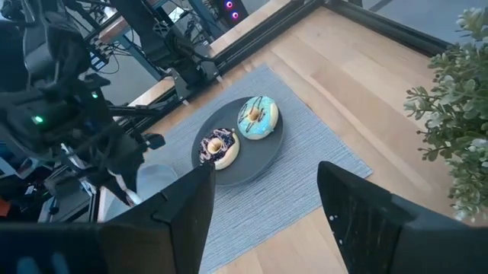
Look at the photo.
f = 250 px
To swap the places of the chocolate-and-white donut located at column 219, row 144 and the potted plant, which way in the image must the chocolate-and-white donut move, right or left?

Right.

If a torch held at the camera lights two identical objects, which ends up lit more weakly, the potted plant or the chocolate-and-white donut?

The chocolate-and-white donut.

If a laser dot intended for the potted plant fell on the chocolate-and-white donut, would the dot be off to the right or left of where it should be?

Left.

